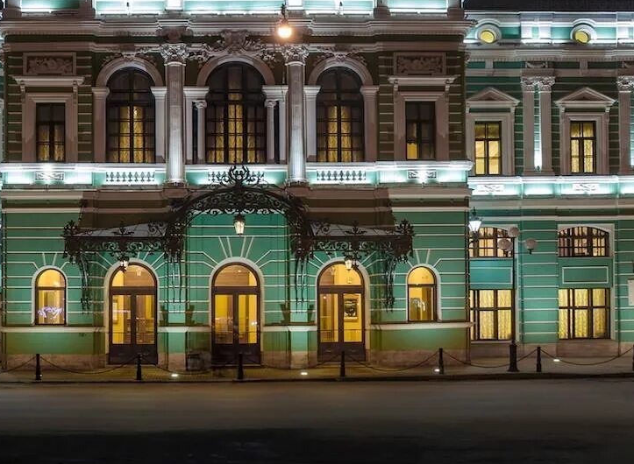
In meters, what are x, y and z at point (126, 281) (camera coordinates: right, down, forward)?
(-6.13, 1.60, 41.56)

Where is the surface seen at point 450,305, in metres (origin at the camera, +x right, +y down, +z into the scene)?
(4.32, 2.36, 42.71)

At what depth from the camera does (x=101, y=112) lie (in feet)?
136

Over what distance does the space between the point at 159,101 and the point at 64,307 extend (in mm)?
7325

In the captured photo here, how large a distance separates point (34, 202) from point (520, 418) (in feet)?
69.1

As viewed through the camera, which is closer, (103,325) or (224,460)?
(224,460)

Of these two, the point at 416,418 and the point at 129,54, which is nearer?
the point at 416,418

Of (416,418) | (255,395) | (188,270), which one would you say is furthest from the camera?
(188,270)

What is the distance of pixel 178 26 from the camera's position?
4116 cm

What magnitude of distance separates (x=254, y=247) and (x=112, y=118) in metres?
6.34

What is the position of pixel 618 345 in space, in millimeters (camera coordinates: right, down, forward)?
(10664, 3993, 47016)

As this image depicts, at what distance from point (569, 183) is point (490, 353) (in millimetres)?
6693

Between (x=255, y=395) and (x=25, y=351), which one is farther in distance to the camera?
(x=25, y=351)

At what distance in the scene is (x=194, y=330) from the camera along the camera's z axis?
40.9m

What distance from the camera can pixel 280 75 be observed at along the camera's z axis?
137ft

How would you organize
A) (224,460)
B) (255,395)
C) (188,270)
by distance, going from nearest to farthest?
(224,460)
(255,395)
(188,270)

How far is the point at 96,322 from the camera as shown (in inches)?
1627

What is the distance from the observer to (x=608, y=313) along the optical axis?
47274 mm

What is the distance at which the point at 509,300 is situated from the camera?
46482mm

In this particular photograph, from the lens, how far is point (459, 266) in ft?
140

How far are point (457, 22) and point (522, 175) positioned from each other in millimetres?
7008

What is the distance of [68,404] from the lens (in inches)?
1135

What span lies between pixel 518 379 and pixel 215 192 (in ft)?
35.0
